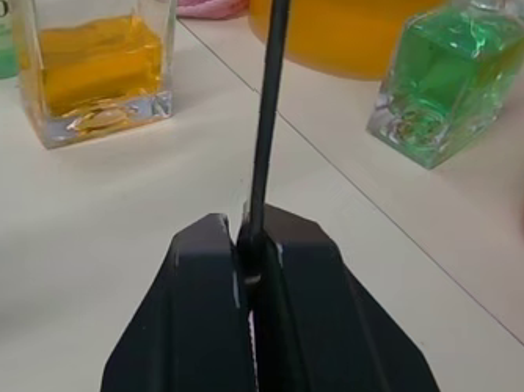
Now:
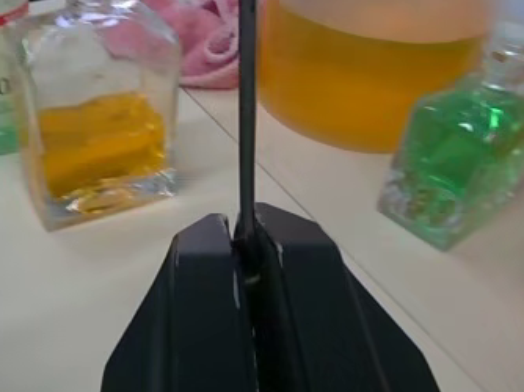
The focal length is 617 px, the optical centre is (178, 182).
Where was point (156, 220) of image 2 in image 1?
[151, 140]
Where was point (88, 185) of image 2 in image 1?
[86, 105]
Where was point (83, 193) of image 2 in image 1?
[82, 113]
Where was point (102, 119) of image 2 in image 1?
[101, 37]
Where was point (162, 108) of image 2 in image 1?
[159, 31]
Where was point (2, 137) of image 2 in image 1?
[0, 60]
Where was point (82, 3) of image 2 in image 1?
out of view
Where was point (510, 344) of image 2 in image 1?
[491, 251]
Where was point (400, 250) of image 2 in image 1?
[389, 168]
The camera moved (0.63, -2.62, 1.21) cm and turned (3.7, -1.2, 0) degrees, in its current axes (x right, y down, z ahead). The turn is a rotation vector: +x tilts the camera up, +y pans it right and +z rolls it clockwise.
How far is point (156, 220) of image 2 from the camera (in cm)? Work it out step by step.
Same point in image 1: (151, 140)
Lens distortion: small
Corrected for the turn = (151, 140) rotated by (-3.7, 1.2, 0) degrees = (164, 180)
Shift in y = 180 - 220 = -40 px
Pixels from centre = 180 - 182 = -2 px
Depth = (focal length × move down - pixels from centre × move ahead) / shift = (617 × (-2.62) - (-2) × 1.21) / (-40) = (-1616.54 - (-2.42)) / (-40) = -1614.12 / (-40) = 40.4 cm
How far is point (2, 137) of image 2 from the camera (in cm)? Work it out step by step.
Same point in image 1: (0, 60)
Lens distortion: small
Corrected for the turn = (0, 60) rotated by (-3.7, 1.2, 0) degrees = (16, 102)
Shift in y = 102 - 137 = -35 px
Pixels from centre = 102 - 182 = -80 px
Depth = (focal length × move down - pixels from centre × move ahead) / shift = (617 × (-2.62) - (-80) × 1.21) / (-35) = (-1616.54 - (-96.8)) / (-35) = -1519.74 / (-35) = 43.4 cm
